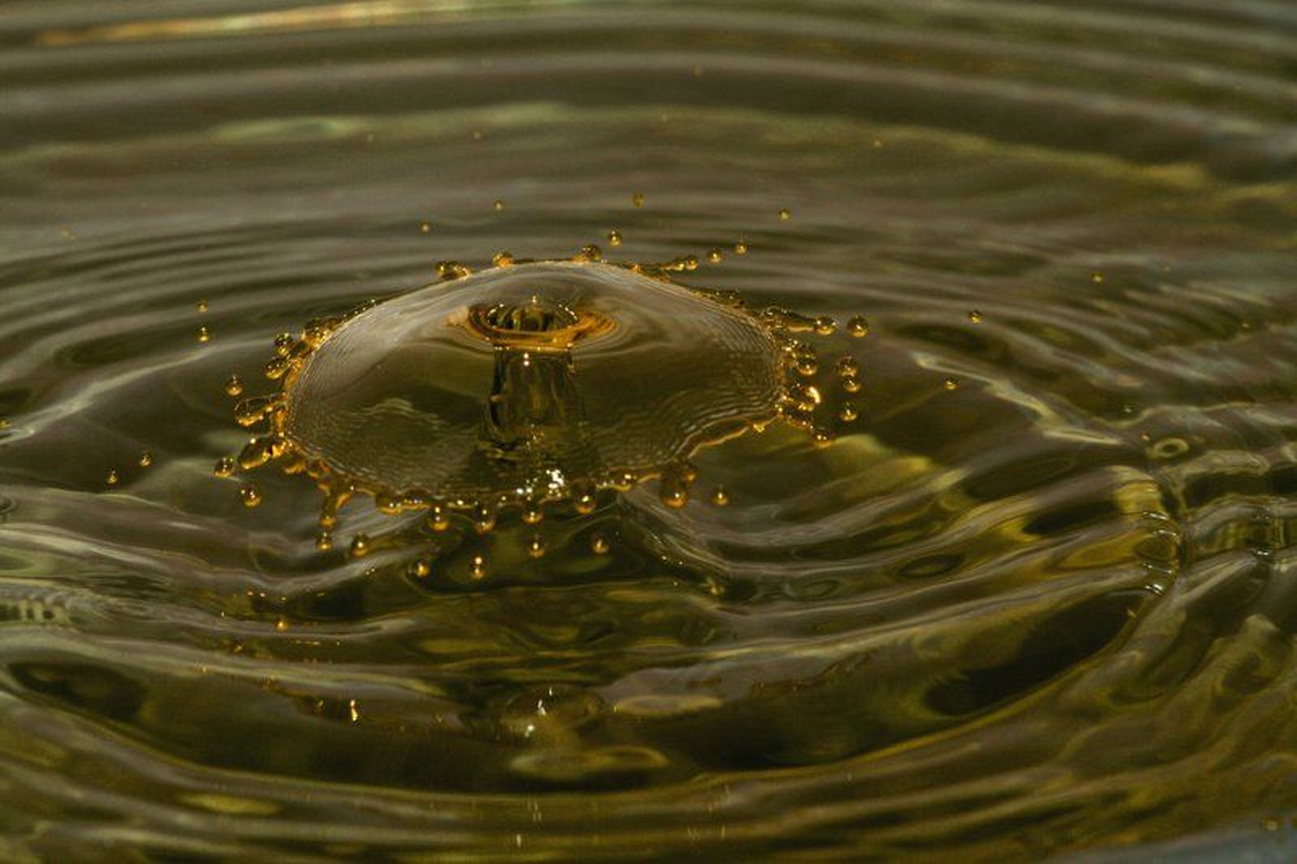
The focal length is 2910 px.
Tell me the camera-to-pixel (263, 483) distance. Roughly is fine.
17 cm.

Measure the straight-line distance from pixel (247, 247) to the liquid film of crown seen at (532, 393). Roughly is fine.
4 cm.

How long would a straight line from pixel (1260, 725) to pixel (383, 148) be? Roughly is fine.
10 cm.

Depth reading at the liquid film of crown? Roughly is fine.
16 cm.

